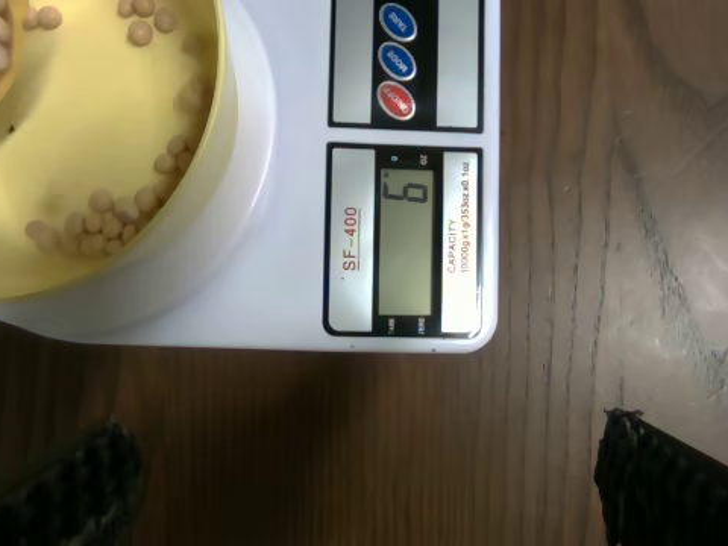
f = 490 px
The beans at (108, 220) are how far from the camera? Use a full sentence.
The image puts the beans at (108, 220) at a depth of 149 millimeters.

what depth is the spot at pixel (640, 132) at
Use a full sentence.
In camera coordinates, the spot at pixel (640, 132) has a depth of 188 millimeters.

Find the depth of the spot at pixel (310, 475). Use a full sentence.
The camera is separated from the spot at pixel (310, 475) by 190 millimeters.

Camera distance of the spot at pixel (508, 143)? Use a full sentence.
The camera sees the spot at pixel (508, 143) at a depth of 192 millimeters.

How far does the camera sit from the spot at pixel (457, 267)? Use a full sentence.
The spot at pixel (457, 267) is at a depth of 174 millimeters.

